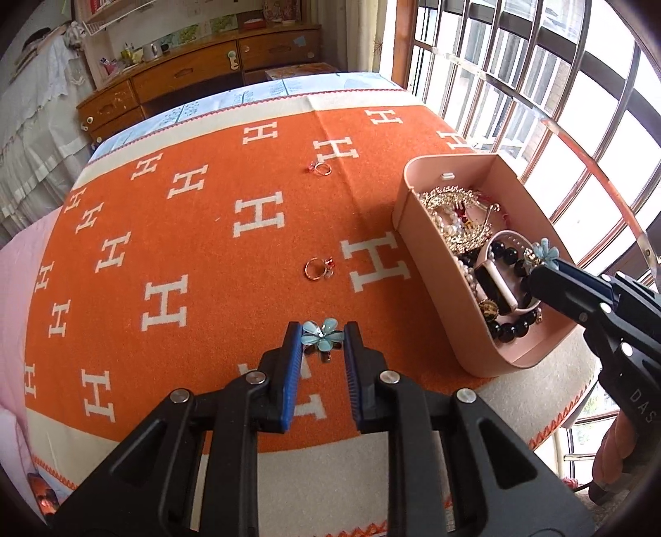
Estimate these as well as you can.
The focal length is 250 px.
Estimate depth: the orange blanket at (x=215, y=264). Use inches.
7.6 inches
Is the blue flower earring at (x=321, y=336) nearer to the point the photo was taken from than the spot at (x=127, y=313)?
yes
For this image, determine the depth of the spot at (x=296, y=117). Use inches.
12.5 inches
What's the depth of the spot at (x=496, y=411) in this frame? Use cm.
12.5 centimeters
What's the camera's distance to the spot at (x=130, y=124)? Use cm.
80.3 centimeters
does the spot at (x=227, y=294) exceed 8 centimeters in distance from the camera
yes
